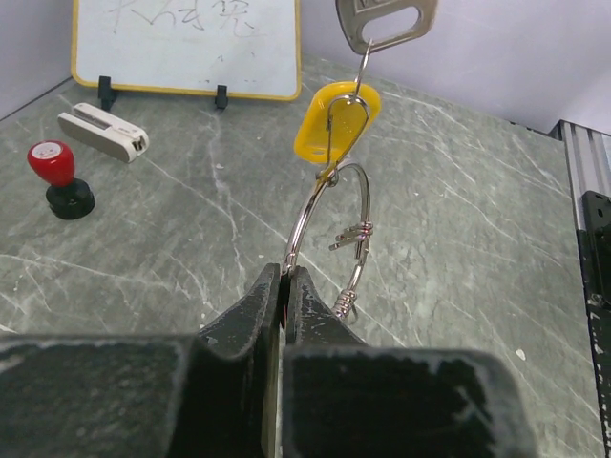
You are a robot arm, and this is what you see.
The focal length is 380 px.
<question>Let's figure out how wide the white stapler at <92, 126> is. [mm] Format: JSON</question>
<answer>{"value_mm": 44}</answer>
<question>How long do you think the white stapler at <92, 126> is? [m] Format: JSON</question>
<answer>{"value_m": 0.101}</answer>
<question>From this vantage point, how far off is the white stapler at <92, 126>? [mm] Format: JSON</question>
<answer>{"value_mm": 428}</answer>
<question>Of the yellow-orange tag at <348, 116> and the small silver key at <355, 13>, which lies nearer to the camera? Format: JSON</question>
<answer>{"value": "small silver key"}</answer>
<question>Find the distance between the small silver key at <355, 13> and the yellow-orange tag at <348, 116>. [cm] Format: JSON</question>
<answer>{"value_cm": 3.4}</answer>
